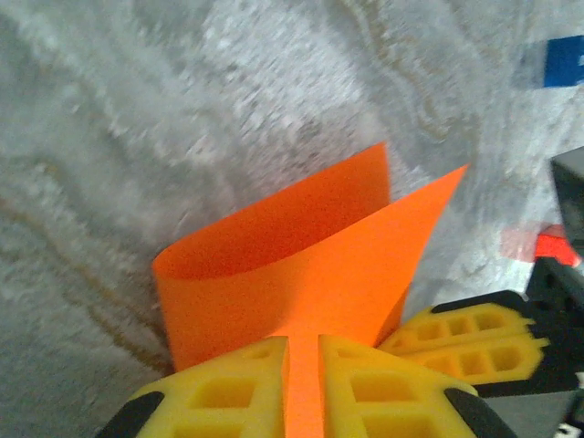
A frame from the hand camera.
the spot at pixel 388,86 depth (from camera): 5.0 inches.
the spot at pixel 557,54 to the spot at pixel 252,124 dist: 10.1 inches.
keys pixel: Not in this picture.
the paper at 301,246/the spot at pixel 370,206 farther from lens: The spot at pixel 370,206.
